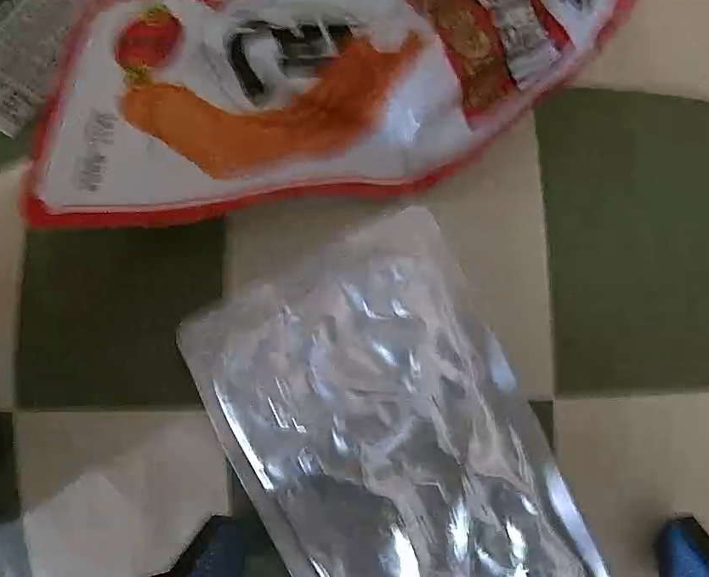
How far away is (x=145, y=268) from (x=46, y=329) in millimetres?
37

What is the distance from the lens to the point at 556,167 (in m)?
0.113

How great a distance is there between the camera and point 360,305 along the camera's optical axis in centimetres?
10.8

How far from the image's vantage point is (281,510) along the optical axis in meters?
0.105

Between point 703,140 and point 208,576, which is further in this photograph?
point 703,140

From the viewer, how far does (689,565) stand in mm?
75

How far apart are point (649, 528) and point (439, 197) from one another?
3.51 inches

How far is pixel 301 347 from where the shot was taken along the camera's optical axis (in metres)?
0.109

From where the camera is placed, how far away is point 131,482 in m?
0.116

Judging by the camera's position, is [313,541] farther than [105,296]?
No

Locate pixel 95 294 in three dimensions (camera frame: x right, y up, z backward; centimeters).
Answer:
(-6.9, 0.1, -12.8)

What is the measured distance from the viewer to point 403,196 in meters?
0.117

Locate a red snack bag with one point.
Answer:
(334,82)

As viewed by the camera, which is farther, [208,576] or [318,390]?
[318,390]

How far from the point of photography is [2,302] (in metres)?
0.130

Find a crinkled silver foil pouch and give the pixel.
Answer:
[402, 468]

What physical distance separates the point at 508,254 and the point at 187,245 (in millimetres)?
76

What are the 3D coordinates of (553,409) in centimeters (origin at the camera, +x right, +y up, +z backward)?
(4.2, -2.5, -10.3)

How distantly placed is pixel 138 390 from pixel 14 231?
0.069 m
